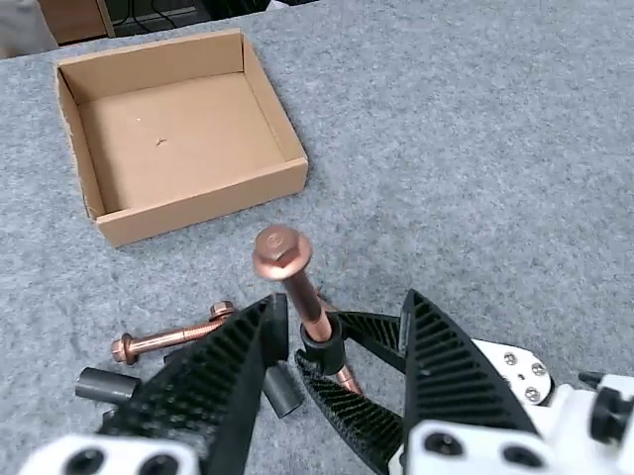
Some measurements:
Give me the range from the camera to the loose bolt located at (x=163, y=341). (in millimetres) 306 millimetres, roughly.
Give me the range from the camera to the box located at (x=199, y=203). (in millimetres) 332 millimetres, roughly.
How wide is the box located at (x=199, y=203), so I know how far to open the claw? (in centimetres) It's about 16.6 centimetres across.
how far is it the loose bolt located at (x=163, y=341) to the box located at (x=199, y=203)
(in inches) 4.0 inches or so.
